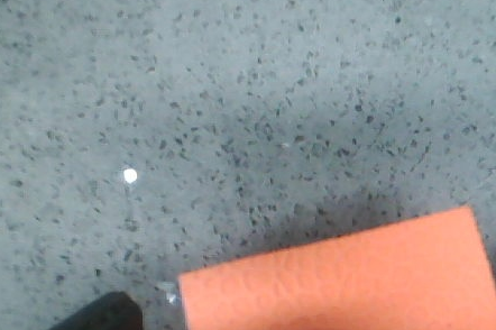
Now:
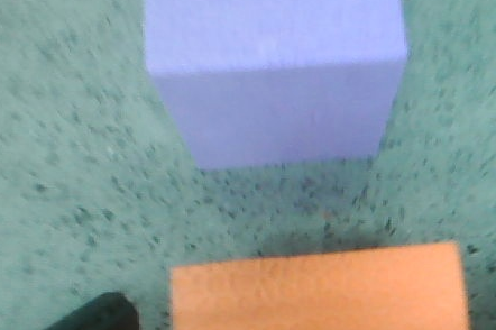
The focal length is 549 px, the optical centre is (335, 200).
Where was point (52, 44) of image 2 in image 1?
out of view
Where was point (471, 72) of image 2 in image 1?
[16, 46]
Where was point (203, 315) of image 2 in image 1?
moved
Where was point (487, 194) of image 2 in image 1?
out of view
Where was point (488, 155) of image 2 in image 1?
[7, 143]
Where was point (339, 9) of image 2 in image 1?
out of view
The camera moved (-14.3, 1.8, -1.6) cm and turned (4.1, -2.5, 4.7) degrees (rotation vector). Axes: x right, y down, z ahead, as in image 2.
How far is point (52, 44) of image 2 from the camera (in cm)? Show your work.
Match in image 1: out of view, so can't triangulate
Estimated depth ≈ 19.2 cm
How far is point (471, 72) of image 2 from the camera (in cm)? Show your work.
Match in image 1: (16, 46)
Lens distortion: small
Without the rotation = (16, 46) rotated by (-4.1, 2.5, -4.7) degrees = (42, 115)
Shift in x = 42 - 471 = -429 px
Pixels from centre = 42 - 335 = -293 px
Depth = (focal length × move right - pixels from centre × move ahead) / shift = (549 × (-14.3) - (-293) × (-1.6)) / (-429) = (-7850.7 - 468.8) / (-429) = -8319.5 / (-429) = 19.4 cm
